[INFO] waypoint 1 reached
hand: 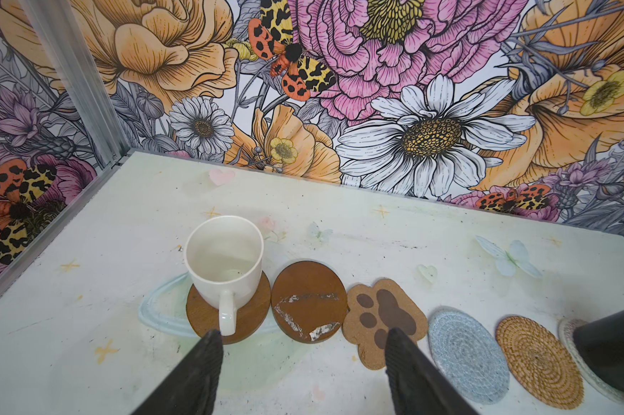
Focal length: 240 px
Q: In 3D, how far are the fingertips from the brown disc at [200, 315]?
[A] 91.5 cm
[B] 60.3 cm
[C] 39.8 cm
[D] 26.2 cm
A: D
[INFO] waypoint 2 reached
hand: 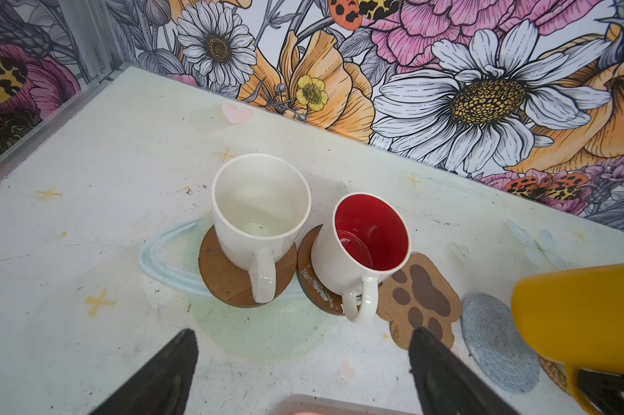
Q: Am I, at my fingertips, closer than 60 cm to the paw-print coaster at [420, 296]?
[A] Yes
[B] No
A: A
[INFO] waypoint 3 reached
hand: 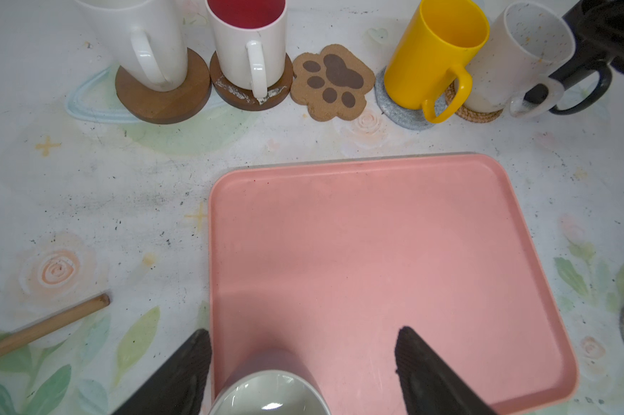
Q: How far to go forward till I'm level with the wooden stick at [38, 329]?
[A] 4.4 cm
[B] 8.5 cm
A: B
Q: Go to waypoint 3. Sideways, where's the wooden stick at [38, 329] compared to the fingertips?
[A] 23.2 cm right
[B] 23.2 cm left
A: B
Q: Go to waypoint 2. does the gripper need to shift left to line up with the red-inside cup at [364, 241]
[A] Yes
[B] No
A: B
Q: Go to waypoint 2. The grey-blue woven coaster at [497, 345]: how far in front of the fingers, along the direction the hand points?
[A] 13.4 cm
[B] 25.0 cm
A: A
